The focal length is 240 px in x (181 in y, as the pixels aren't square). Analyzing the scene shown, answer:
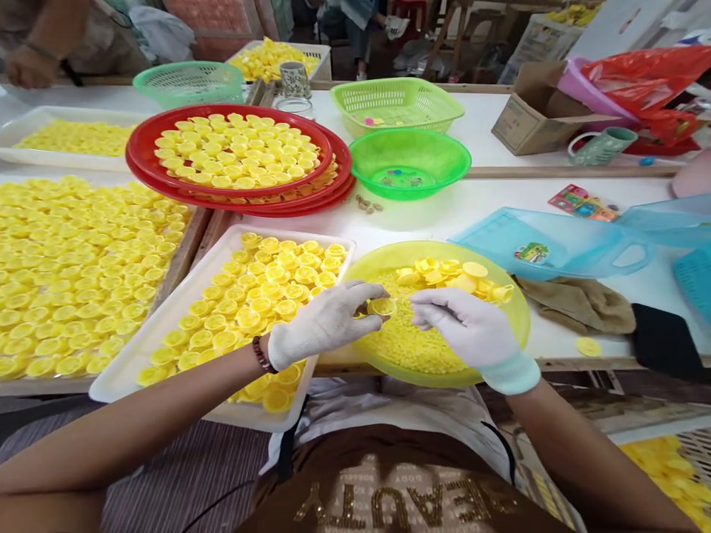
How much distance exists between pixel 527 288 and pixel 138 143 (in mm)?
774

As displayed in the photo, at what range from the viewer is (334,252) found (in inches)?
17.93

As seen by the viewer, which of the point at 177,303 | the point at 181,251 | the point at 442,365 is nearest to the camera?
the point at 442,365

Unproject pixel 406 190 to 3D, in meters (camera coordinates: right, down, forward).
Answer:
(0.110, -0.221, 0.517)

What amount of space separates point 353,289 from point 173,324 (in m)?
0.308

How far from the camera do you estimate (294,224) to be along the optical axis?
1.832 feet

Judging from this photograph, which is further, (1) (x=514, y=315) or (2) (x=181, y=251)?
(2) (x=181, y=251)

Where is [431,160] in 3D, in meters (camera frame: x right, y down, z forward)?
(0.201, -0.373, 0.621)

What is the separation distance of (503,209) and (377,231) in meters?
0.324

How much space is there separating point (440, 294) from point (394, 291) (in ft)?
0.575

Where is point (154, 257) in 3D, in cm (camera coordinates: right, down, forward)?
(-38.6, -2.4, 48.1)

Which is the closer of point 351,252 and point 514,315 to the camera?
point 514,315

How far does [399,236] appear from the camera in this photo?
21.46 inches

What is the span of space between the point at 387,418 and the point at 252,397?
0.187 metres

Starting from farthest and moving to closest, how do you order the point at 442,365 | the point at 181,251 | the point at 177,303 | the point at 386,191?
the point at 386,191, the point at 181,251, the point at 177,303, the point at 442,365

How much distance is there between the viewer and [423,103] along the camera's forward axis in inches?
30.61

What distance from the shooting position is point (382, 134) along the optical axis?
597mm

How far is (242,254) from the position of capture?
1.577ft

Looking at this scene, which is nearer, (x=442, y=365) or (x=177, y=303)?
(x=442, y=365)

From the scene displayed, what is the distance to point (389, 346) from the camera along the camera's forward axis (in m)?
0.349

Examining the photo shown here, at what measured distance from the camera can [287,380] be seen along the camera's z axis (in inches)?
12.61

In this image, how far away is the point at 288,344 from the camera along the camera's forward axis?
9.61 inches

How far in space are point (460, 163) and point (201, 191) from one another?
532mm
